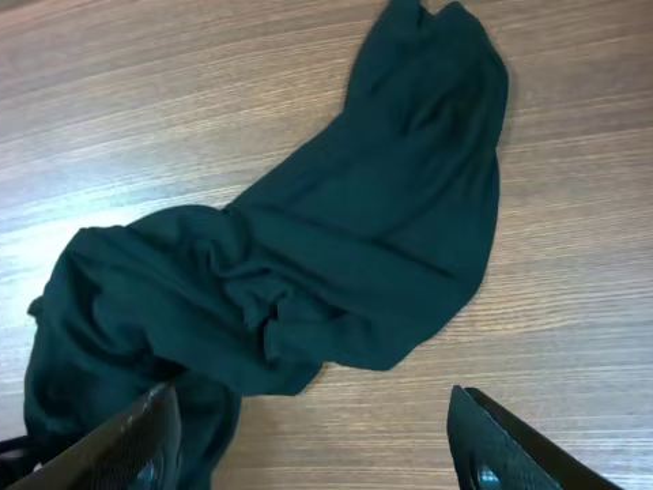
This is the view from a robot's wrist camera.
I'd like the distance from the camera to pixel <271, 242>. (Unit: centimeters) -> ~35.5 cm
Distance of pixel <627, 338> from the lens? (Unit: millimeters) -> ~317 mm
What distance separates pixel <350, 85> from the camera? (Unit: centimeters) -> ~36.7 cm
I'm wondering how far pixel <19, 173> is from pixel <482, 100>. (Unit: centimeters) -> ~43.2 cm
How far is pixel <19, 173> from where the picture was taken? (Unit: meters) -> ~0.426 m
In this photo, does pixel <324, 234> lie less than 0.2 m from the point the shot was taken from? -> No
